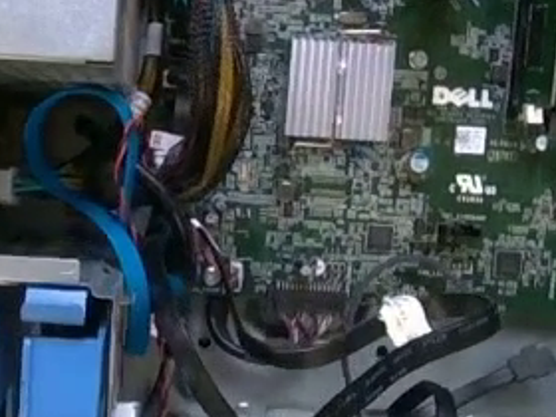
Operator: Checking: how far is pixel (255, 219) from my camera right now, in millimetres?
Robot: 342 millimetres
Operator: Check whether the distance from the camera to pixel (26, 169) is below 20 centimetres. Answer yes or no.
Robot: no
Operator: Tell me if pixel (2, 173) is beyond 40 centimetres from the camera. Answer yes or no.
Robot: no
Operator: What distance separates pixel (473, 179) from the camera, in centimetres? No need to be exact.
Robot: 36 centimetres
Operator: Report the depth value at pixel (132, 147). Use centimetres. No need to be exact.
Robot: 25 centimetres
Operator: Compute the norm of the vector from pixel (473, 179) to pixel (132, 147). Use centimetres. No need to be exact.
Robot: 17 centimetres
